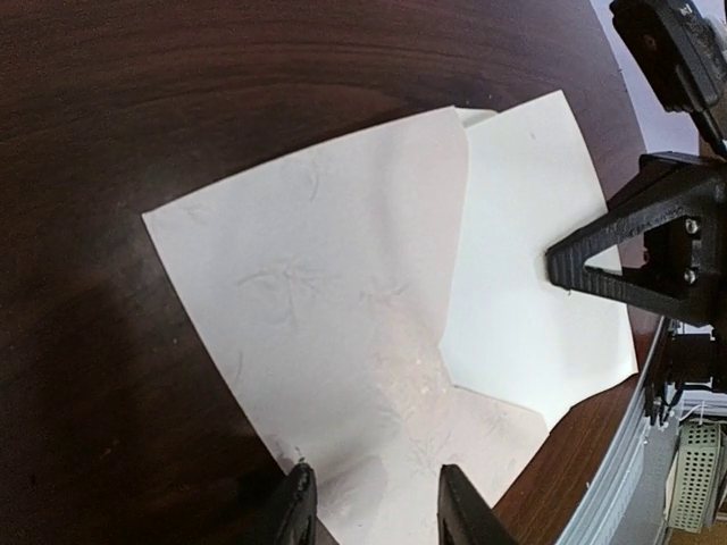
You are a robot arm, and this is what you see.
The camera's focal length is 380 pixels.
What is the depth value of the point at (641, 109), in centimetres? ~42 centimetres
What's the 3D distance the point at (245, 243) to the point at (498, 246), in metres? ~0.10 metres
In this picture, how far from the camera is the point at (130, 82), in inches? ~3 inches
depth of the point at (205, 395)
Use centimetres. ~9 centimetres
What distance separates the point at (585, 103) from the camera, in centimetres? ~27 centimetres
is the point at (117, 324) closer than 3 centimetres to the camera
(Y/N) N
